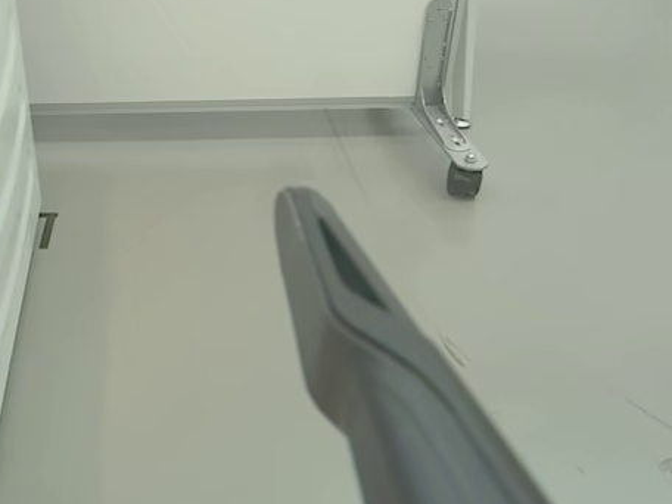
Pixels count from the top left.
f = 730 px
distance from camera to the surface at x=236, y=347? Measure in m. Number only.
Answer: 0.793
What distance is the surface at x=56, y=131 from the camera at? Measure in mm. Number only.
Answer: 1152
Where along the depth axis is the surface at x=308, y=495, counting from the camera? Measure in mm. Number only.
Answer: 648
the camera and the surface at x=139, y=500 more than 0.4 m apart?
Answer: Yep.
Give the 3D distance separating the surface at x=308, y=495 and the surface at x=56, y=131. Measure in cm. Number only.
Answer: 78.3
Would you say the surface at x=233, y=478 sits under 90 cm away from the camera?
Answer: Yep.
